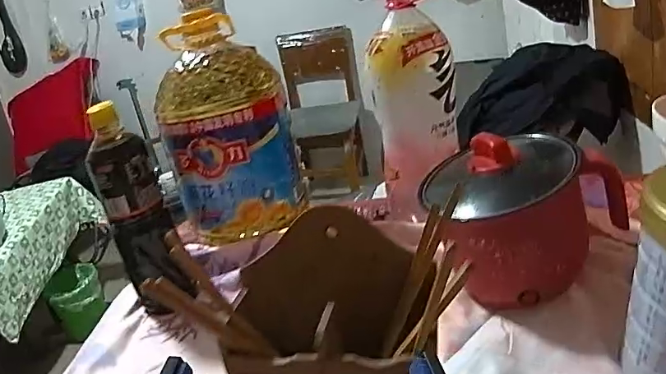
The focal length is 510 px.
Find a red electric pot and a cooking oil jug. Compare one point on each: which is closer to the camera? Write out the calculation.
Red electric pot: pixel (516, 225), depth ≈ 41.5 cm
Cooking oil jug: pixel (229, 145), depth ≈ 58.7 cm
Depths: 41.5 < 58.7
Closer: red electric pot
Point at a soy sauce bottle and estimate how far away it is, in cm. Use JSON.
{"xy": [127, 198], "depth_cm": 55.0}
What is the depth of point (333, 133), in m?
2.31
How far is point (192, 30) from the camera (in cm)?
56.5
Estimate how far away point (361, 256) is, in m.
0.35
